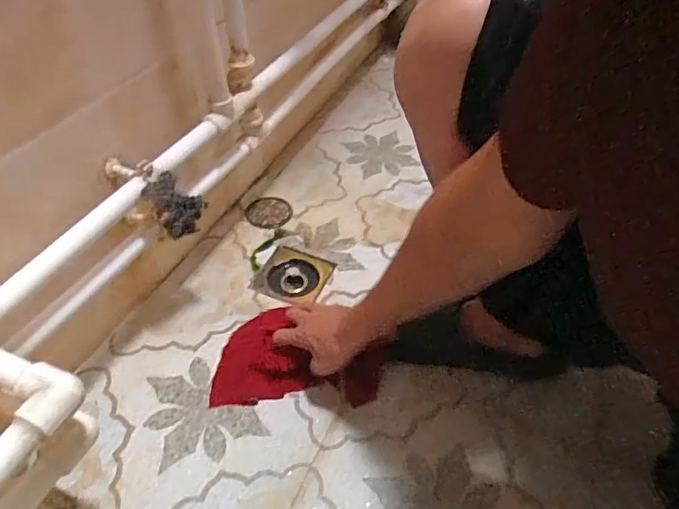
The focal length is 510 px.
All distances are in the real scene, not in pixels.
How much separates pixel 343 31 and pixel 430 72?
63.6 centimetres

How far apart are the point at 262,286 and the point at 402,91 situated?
0.424 metres

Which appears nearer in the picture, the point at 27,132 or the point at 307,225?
the point at 27,132

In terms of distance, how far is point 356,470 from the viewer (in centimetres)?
56.6

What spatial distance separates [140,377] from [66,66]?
372 millimetres

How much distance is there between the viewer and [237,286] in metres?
0.760

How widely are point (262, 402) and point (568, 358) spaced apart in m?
0.367

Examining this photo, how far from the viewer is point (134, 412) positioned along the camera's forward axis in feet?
2.005

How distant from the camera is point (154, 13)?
57.6cm

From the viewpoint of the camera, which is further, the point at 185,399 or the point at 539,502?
the point at 185,399

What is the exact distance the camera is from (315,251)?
2.674 feet

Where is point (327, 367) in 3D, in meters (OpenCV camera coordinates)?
(-0.014, 0.130, 0.584)

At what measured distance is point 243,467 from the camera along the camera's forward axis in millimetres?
566

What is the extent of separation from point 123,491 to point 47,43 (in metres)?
0.462

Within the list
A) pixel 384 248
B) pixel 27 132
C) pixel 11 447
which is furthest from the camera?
pixel 384 248

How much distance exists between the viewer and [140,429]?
597 millimetres

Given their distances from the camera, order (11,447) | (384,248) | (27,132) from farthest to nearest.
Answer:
(384,248) → (27,132) → (11,447)

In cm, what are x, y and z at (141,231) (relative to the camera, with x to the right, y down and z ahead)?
(-24.1, -2.8, 61.8)

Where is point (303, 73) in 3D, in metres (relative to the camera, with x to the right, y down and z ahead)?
(-0.065, -0.324, 0.908)

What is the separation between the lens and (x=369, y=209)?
2.896 ft

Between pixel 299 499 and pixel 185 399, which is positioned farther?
pixel 185 399

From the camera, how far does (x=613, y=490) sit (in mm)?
504

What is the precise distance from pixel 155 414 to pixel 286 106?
1.651 ft
